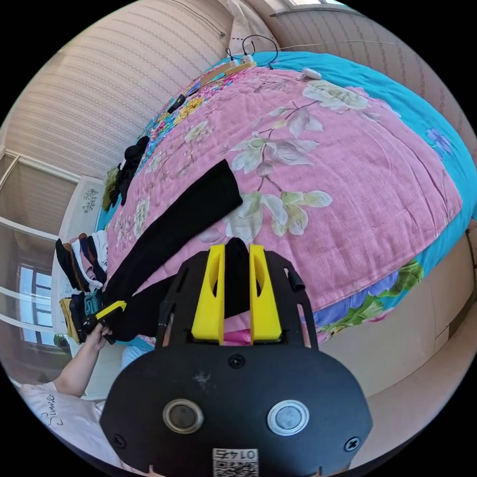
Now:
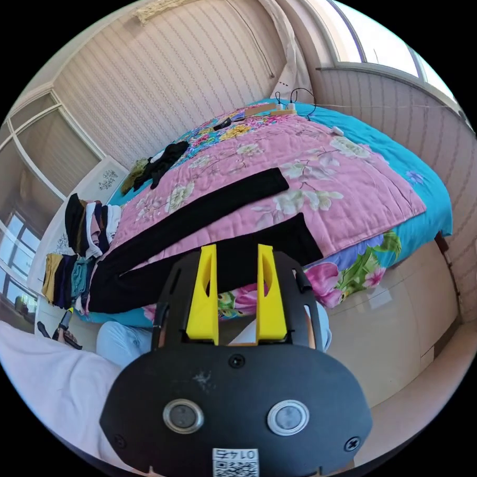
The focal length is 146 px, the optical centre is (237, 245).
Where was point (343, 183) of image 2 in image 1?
[331, 167]
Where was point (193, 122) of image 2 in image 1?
[152, 110]
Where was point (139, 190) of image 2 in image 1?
[115, 207]
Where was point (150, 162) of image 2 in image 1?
[120, 169]
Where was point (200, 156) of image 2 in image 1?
[155, 154]
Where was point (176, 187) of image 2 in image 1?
[138, 202]
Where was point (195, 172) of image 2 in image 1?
[150, 178]
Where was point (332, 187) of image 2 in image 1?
[311, 181]
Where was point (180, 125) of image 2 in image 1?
[139, 118]
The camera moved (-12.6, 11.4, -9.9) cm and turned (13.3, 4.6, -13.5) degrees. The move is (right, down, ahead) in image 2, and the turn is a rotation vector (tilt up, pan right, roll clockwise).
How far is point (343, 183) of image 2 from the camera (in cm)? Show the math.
In image 1: (331, 167)
Lens distortion: too large to triangulate
Depth by eye ≈ 27.8 cm
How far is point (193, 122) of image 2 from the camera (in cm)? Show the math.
In image 1: (152, 110)
Lens distortion: too large to triangulate
Depth by eye ≈ 130.3 cm
